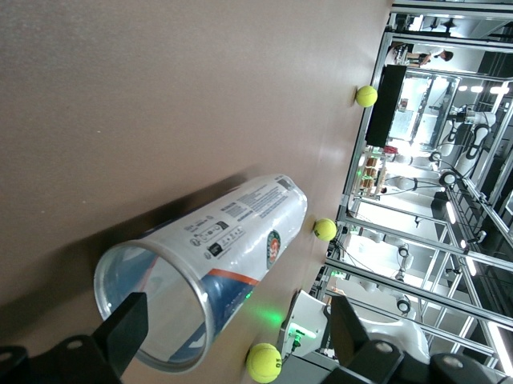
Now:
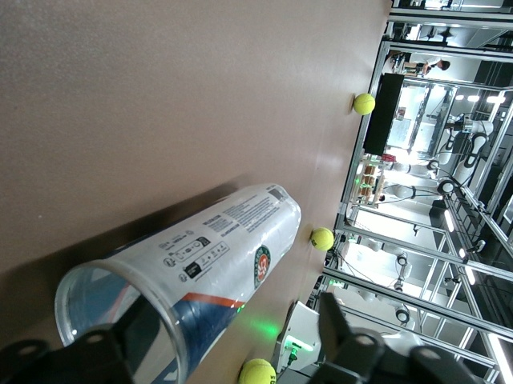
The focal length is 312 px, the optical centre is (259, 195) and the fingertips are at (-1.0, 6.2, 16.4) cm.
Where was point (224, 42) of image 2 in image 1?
[236, 41]
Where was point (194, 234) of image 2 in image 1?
[214, 218]
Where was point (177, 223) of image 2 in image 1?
[197, 209]
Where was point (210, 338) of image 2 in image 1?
[231, 309]
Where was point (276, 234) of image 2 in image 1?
[285, 221]
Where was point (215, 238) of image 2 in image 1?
[232, 222]
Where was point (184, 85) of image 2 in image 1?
[202, 83]
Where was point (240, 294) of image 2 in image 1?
[255, 272]
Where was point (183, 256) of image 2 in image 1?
[206, 237]
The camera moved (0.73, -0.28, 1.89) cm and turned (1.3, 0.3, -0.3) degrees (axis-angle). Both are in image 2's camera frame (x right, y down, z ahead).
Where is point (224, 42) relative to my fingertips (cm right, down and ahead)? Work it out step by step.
Same point in image 1: (236, 41)
Lens distortion: small, but the point shifts too little to triangulate reliably
Depth by eye ~ 22.8 cm
Right of the camera = (x - centre x) * depth / focal length = (224 - 259) * 22.8 / 312 = -2.6 cm
Down from the camera = (y - centre y) * depth / focal length = (42 - 195) * 22.8 / 312 = -11.2 cm
From the fingertips = (right, down, depth) - fingertips = (-2.6, -11.2, 22.8) - (-1.0, 6.2, 16.4) = (-1.6, -17.4, 6.4) cm
Between the fingers? no
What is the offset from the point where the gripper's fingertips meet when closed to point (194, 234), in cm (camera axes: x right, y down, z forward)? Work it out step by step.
Same point in image 1: (214, 218)
Lens distortion: small
Without the rotation = (214, 218) rotated by (-1.3, -0.3, 0.3) degrees = (212, 225)
Disparity in x = 212 - 194 = 18 px
Pixels from centre = 212 - 259 = -47 px
Depth = (focal length * move right - pixels from centre * move ahead) / disparity = (312 * 0.73 - (-47) * 1.89) / 18 = (227.76 - (-88.83)) / 18 = 316.59 / 18 = 17.6 cm
Right of the camera = (x - centre x) * depth / focal length = (194 - 259) * 17.6 / 312 = -3.7 cm
Down from the camera = (y - centre y) * depth / focal length = (234 - 195) * 17.6 / 312 = 2.2 cm
From the fingertips = (right, down, depth) - fingertips = (-3.7, 2.2, 17.6) - (-1.0, 6.2, 16.4) = (-2.7, -4.0, 1.2) cm
Between the fingers? no
